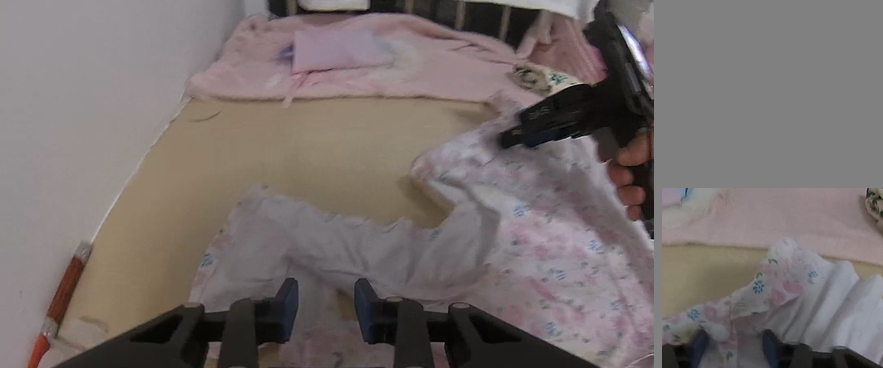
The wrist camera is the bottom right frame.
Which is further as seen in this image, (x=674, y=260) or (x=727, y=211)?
(x=727, y=211)

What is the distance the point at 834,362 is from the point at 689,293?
159 millimetres

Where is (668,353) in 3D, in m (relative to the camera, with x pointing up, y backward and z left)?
(-0.032, -0.077, 0.043)

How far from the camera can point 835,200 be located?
1.000 feet

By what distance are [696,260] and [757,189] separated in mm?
142

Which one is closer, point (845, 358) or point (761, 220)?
point (845, 358)

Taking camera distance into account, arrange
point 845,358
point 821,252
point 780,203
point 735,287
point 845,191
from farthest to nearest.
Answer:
point 845,191 → point 780,203 → point 821,252 → point 735,287 → point 845,358

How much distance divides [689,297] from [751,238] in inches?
3.85

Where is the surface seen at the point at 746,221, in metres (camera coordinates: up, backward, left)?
(0.071, -0.257, 0.031)

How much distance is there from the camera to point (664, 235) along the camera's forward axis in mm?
241

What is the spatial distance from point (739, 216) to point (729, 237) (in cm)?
3.7

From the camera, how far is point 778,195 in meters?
0.29

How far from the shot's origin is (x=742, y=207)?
0.881 feet

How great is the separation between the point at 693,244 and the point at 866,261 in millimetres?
206

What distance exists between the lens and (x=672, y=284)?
0.665 ft

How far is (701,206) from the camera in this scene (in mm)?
256

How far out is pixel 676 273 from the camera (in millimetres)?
212

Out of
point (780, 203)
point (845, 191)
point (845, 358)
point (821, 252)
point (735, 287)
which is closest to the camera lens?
point (845, 358)

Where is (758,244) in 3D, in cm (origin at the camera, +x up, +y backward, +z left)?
(3.7, -23.7, 1.5)

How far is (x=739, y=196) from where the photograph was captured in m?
0.28

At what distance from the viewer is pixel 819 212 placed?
0.28 metres

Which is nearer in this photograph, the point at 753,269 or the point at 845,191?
the point at 753,269

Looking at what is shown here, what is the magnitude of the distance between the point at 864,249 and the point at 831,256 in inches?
1.77
